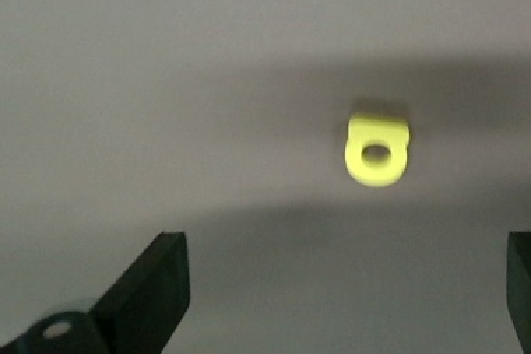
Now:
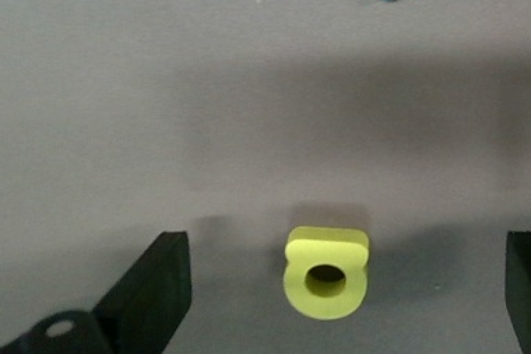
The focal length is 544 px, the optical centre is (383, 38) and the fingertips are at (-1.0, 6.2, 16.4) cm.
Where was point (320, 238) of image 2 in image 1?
[373, 121]
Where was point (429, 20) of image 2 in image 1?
out of view
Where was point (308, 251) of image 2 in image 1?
[364, 131]
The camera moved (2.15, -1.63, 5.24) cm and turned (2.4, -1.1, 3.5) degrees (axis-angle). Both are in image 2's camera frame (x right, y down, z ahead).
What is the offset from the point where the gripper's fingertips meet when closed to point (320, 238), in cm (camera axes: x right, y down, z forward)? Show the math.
Same point in image 1: (373, 121)
Lens distortion: small
Without the rotation = (373, 121) rotated by (-2.4, 1.1, -3.5) degrees = (389, 145)
Shift in y = 145 - 238 = -93 px
Pixels from centre = 145 - 38 = 107 px
Depth = (focal length * move down - pixels from centre * move ahead) / shift = (544 * (-1.63) - 107 * 5.24) / (-93) = (-886.72 - 560.68) / (-93) = -1447.4 / (-93) = 15.6 cm
Right of the camera = (x - centre x) * depth / focal length = (320 - 383) * 15.6 / 544 = -1.8 cm
Down from the camera = (y - centre y) * depth / focal length = (238 - 38) * 15.6 / 544 = 5.7 cm
Offset = (right, down, depth) - fingertips = (-1.8, 5.7, 15.6) - (-1.0, 6.2, 16.4) = (-0.8, -0.5, -0.8) cm
Is that point where the fingertips would close? yes
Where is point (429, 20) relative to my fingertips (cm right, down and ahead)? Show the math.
Same point in image 1: out of view, so can't triangulate
Depth by eye ≈ 15.5 cm
Right of the camera = (x - centre x) * depth / focal length = (429 - 383) * 15.5 / 544 = 1.3 cm
Down from the camera = (y - centre y) * depth / focal length = (20 - 38) * 15.5 / 544 = -0.5 cm
Offset = (right, down, depth) - fingertips = (1.3, -0.5, 15.5) - (-1.0, 6.2, 16.4) = (2.3, -6.7, -0.9) cm
Is that point where the fingertips would close? no
